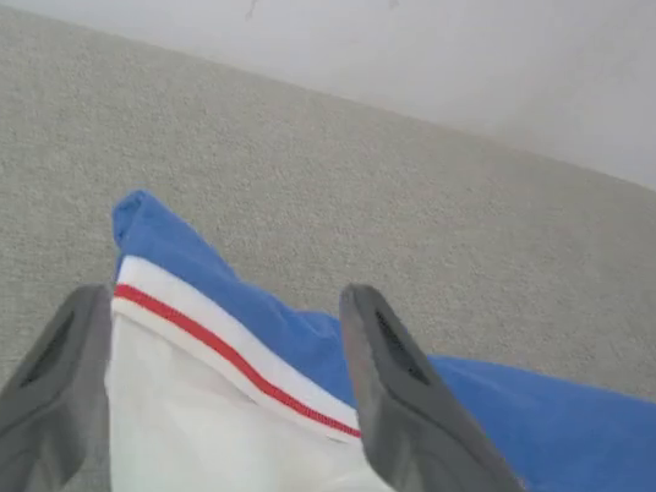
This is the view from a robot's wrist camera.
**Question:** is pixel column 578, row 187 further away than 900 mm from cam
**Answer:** Nope

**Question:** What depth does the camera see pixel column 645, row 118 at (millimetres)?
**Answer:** Depth: 778 mm.

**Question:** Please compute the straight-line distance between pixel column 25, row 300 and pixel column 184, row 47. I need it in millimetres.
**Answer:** Around 399 mm, point to point.

